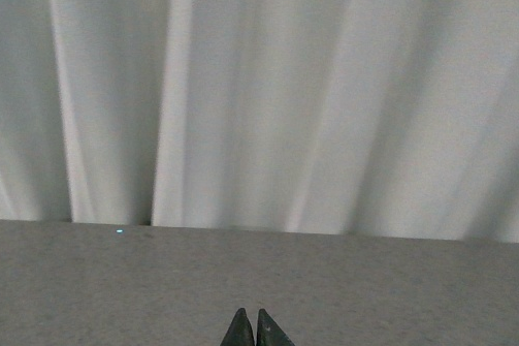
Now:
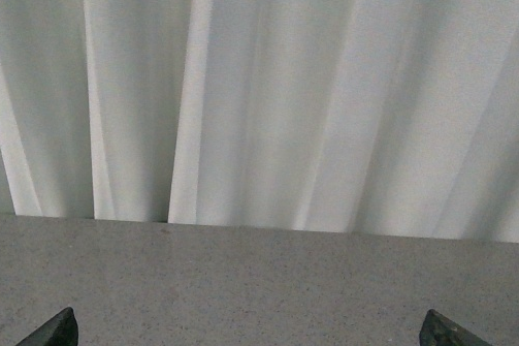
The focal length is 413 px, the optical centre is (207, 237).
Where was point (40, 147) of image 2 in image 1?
[10, 147]
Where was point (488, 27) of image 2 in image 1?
[501, 13]
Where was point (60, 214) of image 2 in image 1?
[36, 217]
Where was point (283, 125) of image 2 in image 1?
[274, 121]
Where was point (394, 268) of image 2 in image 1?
[393, 274]
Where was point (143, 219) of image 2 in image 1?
[126, 221]
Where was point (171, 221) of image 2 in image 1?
[155, 224]
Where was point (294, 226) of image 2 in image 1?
[288, 228]
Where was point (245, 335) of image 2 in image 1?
out of view
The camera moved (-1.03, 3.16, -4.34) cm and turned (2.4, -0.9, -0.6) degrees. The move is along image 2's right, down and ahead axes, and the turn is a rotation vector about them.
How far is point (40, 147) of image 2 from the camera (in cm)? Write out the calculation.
Match in image 1: (10, 147)
Lens distortion: small
With the camera's turn undone = (10, 147) rotated by (-2.4, 0.9, 0.6) degrees = (20, 164)
Shift in x = 20 - 40 = -20 px
Pixels from centre = 20 - 207 = -187 px
Depth = (focal length * move right - pixels from centre * move ahead) / shift = (413 * (-1.03) - (-187) * (-4.34)) / (-20) = (-425.39 - 811.58) / (-20) = -1236.97 / (-20) = 61.8 cm
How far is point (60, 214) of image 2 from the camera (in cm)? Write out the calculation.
Match in image 1: (36, 217)
Lens distortion: small
With the camera's turn undone = (36, 217) rotated by (-2.4, 0.9, 0.6) degrees = (44, 233)
Shift in y = 233 - 214 = 19 px
Pixels from centre = 233 - 237 = -4 px
Depth = (focal length * move down - pixels from centre * move ahead) / shift = (413 * 3.16 - (-4) * (-4.34)) / 19 = (1305.08 - 17.36) / 19 = 1287.72 / 19 = 67.8 cm
